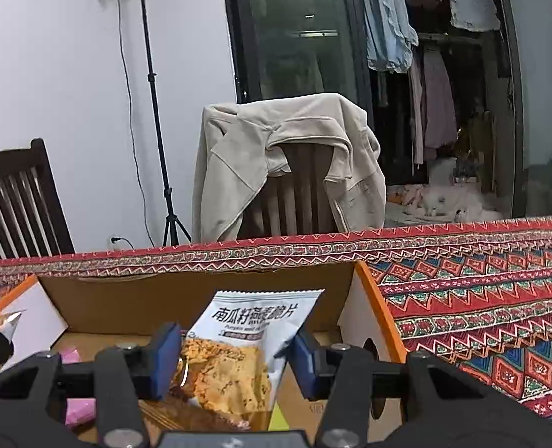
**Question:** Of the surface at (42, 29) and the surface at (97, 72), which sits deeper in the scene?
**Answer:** the surface at (97, 72)

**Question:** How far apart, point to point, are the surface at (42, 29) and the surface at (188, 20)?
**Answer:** 29.9 inches

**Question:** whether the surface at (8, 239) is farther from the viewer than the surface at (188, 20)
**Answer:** no

